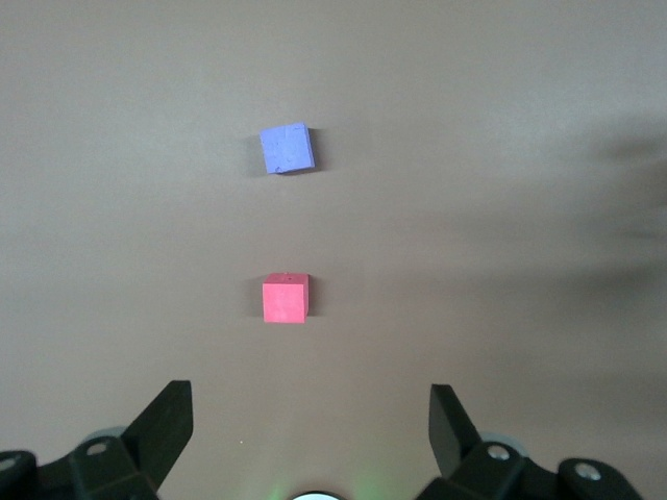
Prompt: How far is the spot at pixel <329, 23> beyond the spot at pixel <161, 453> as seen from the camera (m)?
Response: It's 0.434 m deeper.

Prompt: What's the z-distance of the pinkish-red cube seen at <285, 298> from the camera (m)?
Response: About 0.583 m from the camera.

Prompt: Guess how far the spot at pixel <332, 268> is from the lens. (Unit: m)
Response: The depth is 0.629 m.

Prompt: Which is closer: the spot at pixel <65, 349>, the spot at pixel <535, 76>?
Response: The spot at pixel <535, 76>, I think.

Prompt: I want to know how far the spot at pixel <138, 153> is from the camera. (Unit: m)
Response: 0.603 m.

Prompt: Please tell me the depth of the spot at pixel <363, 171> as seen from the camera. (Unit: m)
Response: Somewhere near 0.599 m.

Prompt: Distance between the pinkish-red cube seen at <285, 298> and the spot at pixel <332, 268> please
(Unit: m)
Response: It comes to 0.093 m.

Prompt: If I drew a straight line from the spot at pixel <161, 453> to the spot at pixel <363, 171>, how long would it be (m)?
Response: Around 0.517 m, point to point.

